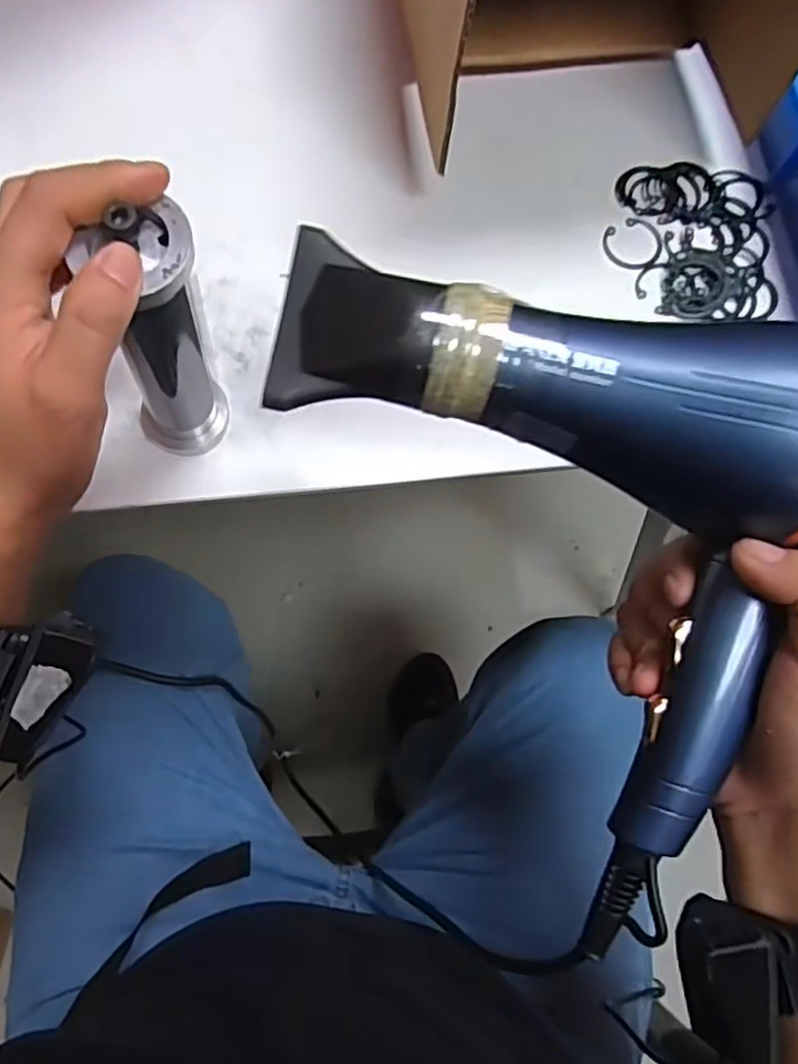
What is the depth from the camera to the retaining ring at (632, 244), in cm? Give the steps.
Edges: (601, 243), (663, 243)
Real size across the line of sight ≈ 3.8 cm
Size in the image = 663 - 601 = 62 px
Focal length ≈ 670 px
Depth = focal length * real size / size in the image = 670 * 3.8 / 62 = 41.1 cm
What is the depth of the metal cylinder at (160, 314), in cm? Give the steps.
Edges: (124, 205), (182, 455)
Real size across the line of sight ≈ 12.1 cm
Size in the image = sqrt((182 - 124)^2 + (455 - 205)^2) = 257 px
Depth = focal length * real size / size in the image = 670 * 12.1 / 257 = 31.5 cm
